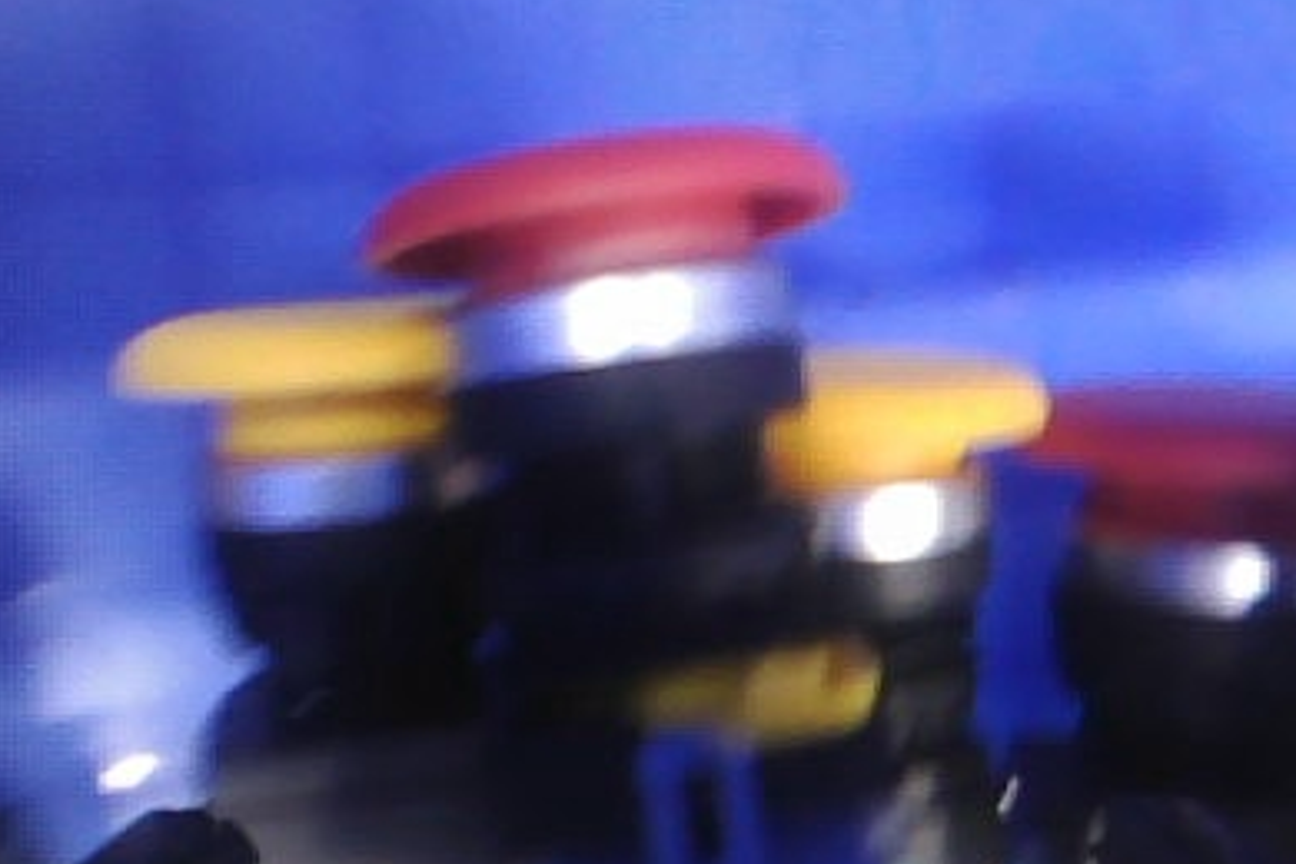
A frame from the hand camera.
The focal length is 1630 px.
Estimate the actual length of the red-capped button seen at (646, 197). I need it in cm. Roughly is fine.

Around 4 cm long.

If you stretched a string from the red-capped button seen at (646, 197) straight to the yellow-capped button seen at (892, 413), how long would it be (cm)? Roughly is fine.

Just about 4 cm.

